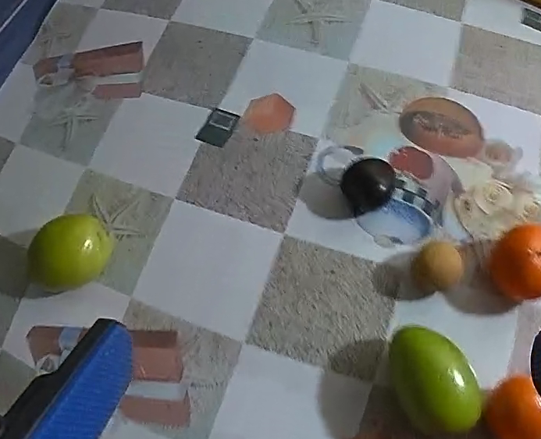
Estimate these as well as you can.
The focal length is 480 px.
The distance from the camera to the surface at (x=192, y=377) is 232 millimetres.
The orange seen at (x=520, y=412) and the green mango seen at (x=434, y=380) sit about 44 millimetres from each other.
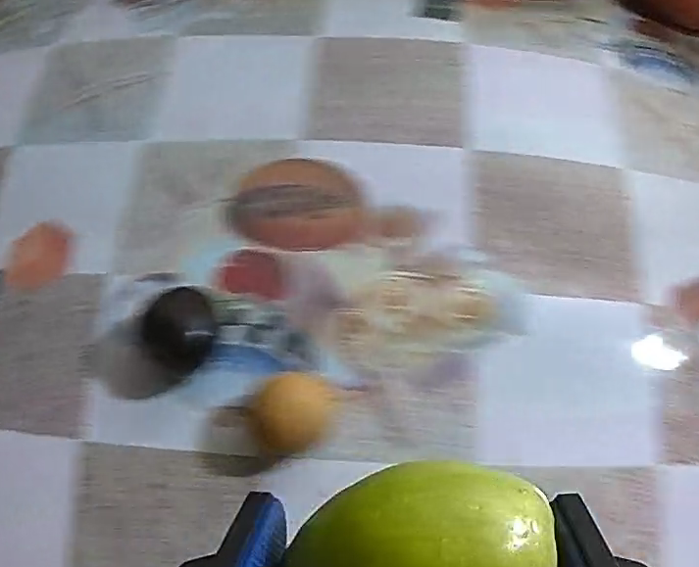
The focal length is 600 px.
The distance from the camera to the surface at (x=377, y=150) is 234 millimetres.
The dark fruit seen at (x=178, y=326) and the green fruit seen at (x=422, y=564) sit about 121 millimetres from each other.
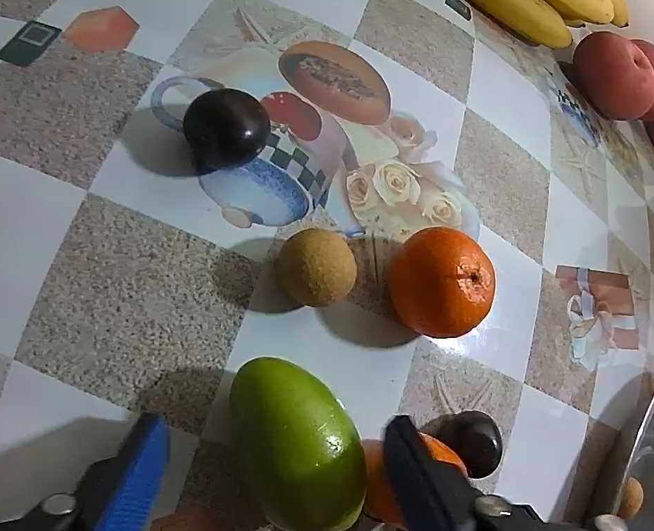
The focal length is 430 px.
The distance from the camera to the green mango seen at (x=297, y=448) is 103 millimetres.
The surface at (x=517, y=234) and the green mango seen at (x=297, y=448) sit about 156 millimetres from each other.
